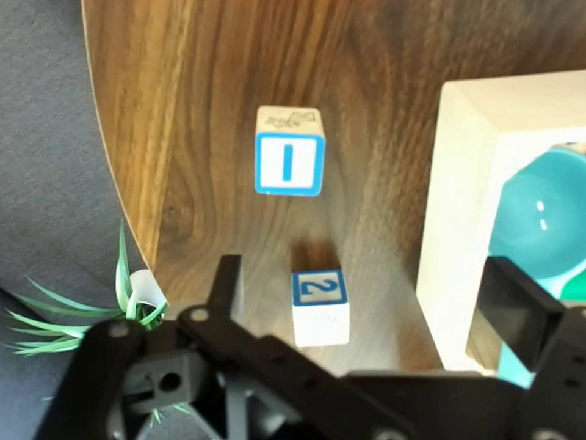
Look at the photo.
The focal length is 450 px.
How far is the table located at x=212, y=92 to the teal scoop located at x=551, y=214?
Close to 169 millimetres.
How far is the point at x=535, y=288 to the point at x=99, y=144?
Close to 896 millimetres.
How far is the point at x=573, y=288 to the point at x=180, y=186?
Close to 214 millimetres.
How far is the point at x=421, y=113 to the point at x=429, y=116?
Close to 4 millimetres.
Depth reading at the teal scoop located at x=551, y=214?
The camera is 217 millimetres from the teal scoop located at x=551, y=214.
Need the camera-distance difference: the point at x=99, y=144 minus the point at x=429, y=116.
668 millimetres behind.
